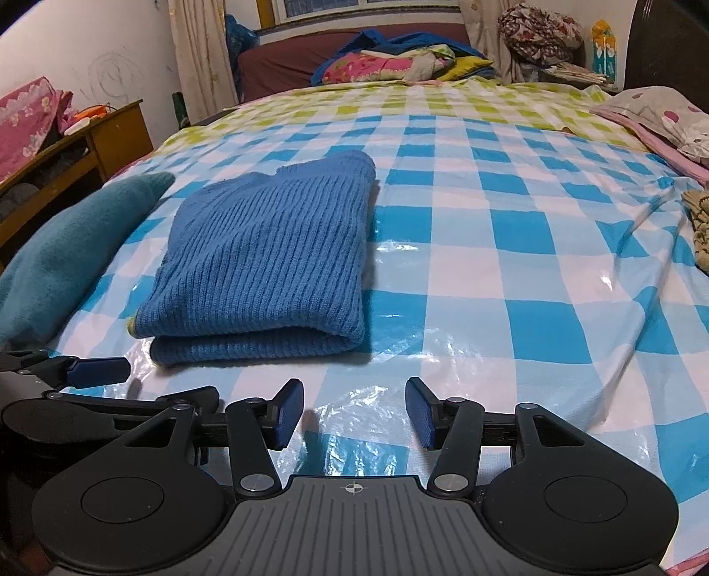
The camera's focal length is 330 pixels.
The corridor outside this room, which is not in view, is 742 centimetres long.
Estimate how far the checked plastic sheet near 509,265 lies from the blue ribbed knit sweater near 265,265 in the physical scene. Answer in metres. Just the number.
0.183

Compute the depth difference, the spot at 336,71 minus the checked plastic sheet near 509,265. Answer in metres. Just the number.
1.342

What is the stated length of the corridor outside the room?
742 centimetres

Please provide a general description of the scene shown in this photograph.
The photograph shows a folded blue ribbed knit item resting on a blue and white checked plastic sheet, with a black two-fingered gripper in the foreground. A teal fuzzy item lies to the left, and a yellow and white checked cloth is visible beneath the far side of the sheet. Curtains, a window and assorted fabrics appear in the background.

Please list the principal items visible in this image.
Folded knit item, checked plastic sheet, fuzzy item, gripper, curtains, wooden furniture, assorted fabrics

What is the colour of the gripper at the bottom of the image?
Black

